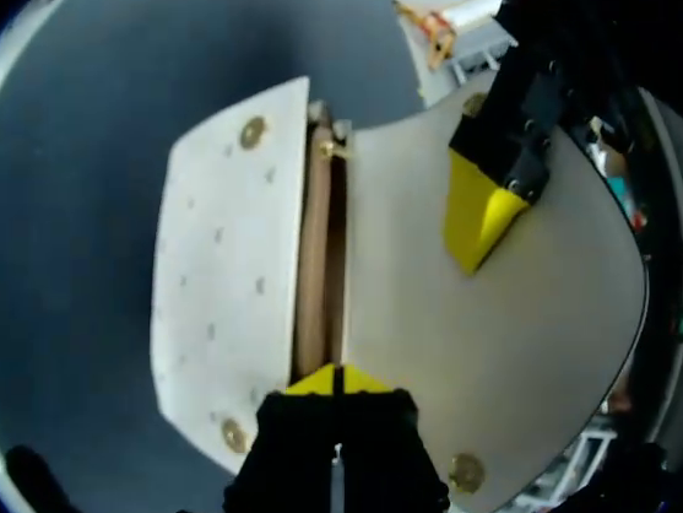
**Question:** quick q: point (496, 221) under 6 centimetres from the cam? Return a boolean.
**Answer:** False

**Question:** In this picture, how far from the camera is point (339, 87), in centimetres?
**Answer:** 30.0 centimetres from the camera.

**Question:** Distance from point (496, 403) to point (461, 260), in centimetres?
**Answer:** Estimated: 5.7 centimetres.

